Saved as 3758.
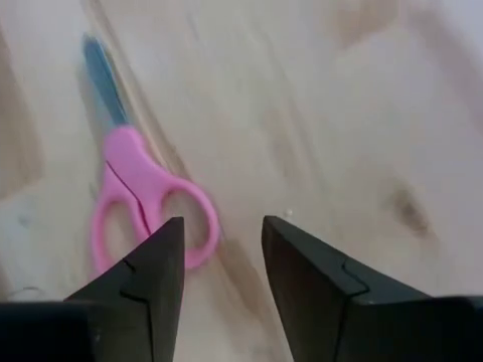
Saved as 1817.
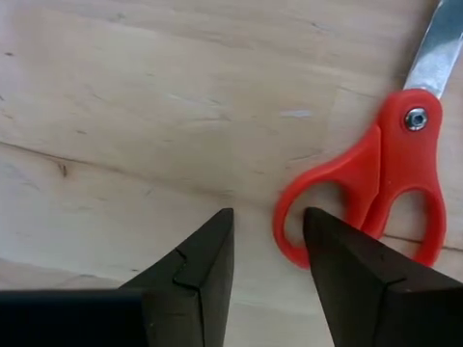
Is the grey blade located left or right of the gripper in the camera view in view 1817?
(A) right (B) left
A
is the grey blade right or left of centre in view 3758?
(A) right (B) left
B
